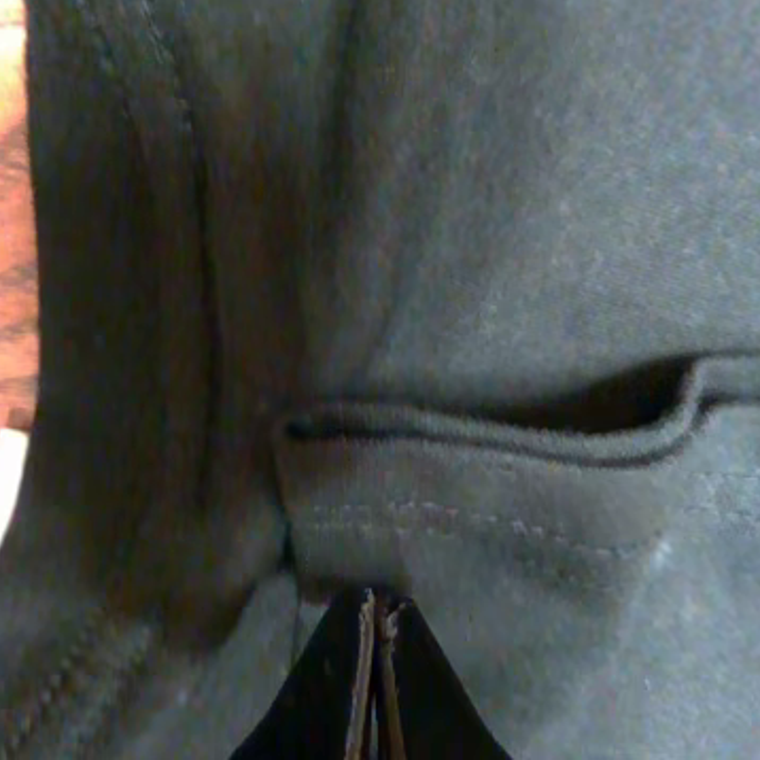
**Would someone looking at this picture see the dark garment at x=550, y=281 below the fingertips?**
no

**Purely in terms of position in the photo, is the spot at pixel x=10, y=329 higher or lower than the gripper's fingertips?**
higher

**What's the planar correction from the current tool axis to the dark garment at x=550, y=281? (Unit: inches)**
right 1.0 inches and up 1.7 inches

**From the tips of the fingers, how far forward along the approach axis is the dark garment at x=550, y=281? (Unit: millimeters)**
22 millimeters

